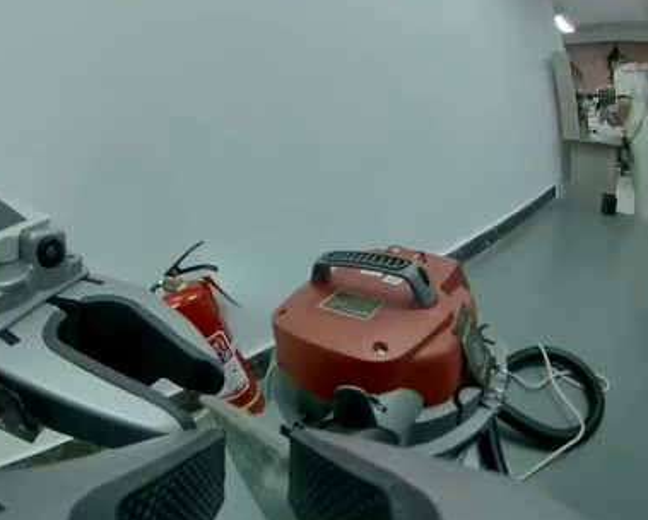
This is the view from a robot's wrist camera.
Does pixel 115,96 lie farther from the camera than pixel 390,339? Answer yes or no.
yes
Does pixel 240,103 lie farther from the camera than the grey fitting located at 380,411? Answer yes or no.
yes
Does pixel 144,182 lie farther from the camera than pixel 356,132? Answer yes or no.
no
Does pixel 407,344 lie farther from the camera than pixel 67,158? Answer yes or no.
no
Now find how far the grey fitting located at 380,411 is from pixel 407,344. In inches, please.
2.3 inches
